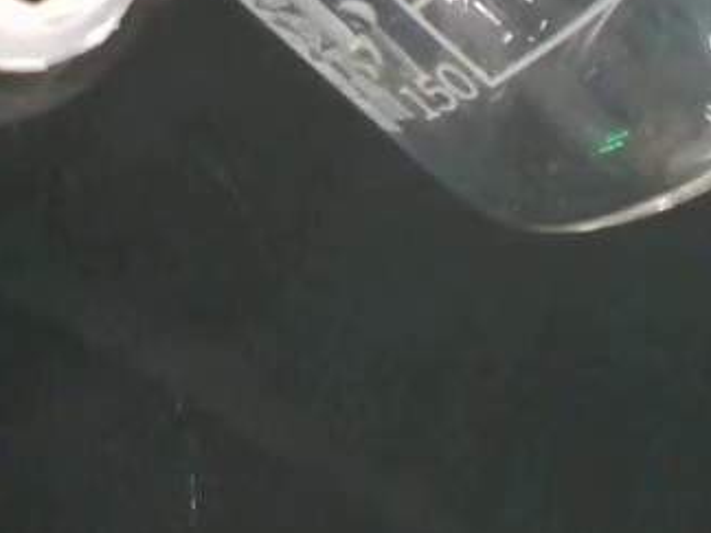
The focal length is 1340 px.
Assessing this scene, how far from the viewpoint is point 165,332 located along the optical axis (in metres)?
0.280

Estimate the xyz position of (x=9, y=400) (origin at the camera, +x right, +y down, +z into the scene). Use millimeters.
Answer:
(-68, 27, 261)

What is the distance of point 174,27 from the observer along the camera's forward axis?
282mm

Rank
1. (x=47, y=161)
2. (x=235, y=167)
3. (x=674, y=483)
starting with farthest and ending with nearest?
(x=674, y=483) > (x=235, y=167) > (x=47, y=161)

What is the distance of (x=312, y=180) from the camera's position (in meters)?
0.300

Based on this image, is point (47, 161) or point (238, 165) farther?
point (238, 165)

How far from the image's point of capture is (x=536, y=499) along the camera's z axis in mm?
332

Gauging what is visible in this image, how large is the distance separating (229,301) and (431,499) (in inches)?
2.71

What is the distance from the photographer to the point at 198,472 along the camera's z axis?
11.15 inches

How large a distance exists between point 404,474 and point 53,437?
85 millimetres

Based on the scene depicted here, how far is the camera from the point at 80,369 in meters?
0.269

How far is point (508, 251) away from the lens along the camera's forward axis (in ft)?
1.081

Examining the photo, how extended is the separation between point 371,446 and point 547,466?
5.1 centimetres

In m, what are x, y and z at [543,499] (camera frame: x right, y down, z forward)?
(0.044, 0.055, 0.333)

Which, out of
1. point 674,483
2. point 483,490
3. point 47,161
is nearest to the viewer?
point 47,161

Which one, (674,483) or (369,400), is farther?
(674,483)

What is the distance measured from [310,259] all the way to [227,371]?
1.26 inches

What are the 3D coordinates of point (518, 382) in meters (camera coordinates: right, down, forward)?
(0.039, 0.028, 0.330)

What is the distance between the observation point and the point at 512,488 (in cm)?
32.8

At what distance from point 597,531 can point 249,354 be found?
10.6 cm

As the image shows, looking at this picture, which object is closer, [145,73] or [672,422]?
[145,73]

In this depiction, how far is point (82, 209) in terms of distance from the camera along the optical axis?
27.0 cm

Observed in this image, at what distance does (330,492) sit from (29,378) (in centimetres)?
7.5
